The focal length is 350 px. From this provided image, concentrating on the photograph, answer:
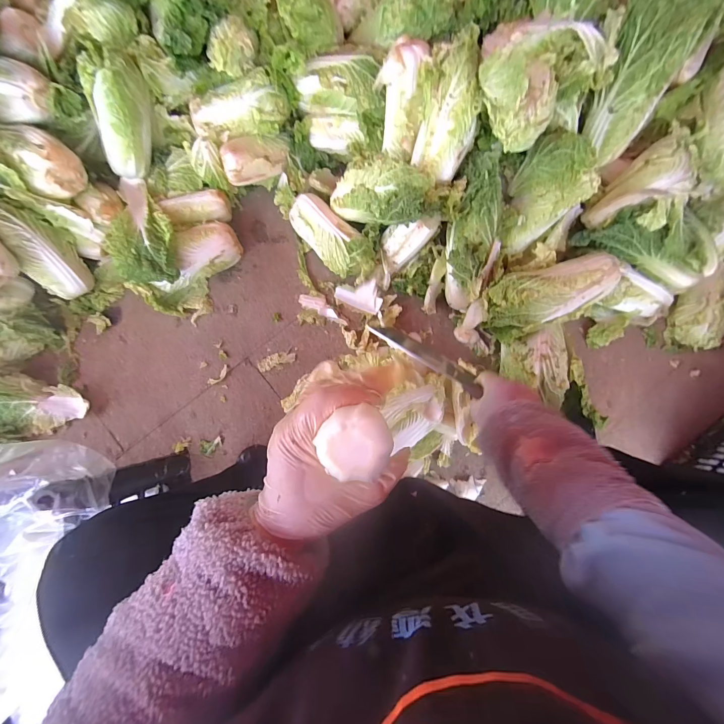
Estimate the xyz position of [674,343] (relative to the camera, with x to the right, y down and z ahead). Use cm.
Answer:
(66.5, -3.9, 73.7)

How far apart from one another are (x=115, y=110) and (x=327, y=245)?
405 millimetres

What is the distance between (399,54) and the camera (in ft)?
1.83

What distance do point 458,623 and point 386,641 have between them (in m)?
0.04

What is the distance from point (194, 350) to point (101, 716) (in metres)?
0.59

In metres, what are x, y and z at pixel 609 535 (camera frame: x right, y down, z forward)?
(0.198, 0.139, 0.277)

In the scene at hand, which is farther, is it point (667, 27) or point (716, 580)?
point (667, 27)

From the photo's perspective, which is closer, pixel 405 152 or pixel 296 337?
pixel 405 152

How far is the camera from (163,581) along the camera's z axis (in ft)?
0.73

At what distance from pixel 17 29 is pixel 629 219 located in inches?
42.76

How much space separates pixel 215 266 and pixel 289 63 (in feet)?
1.27

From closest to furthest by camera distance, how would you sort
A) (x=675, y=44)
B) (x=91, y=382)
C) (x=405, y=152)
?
(x=675, y=44), (x=405, y=152), (x=91, y=382)

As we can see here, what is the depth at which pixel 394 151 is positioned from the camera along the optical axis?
0.64 m

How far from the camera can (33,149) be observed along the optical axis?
1.834ft

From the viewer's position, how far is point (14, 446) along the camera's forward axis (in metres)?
0.49

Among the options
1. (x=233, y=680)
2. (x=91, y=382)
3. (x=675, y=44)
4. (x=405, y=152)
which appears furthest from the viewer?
(x=91, y=382)

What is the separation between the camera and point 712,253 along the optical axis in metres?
0.61

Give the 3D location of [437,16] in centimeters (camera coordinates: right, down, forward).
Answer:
(12.4, -56.8, 57.0)

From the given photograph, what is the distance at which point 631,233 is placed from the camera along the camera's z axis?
0.63 metres

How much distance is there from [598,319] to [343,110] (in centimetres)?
66.9

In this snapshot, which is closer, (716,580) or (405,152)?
(716,580)

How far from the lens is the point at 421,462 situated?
0.70 m

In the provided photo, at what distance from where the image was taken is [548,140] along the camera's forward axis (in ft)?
1.85
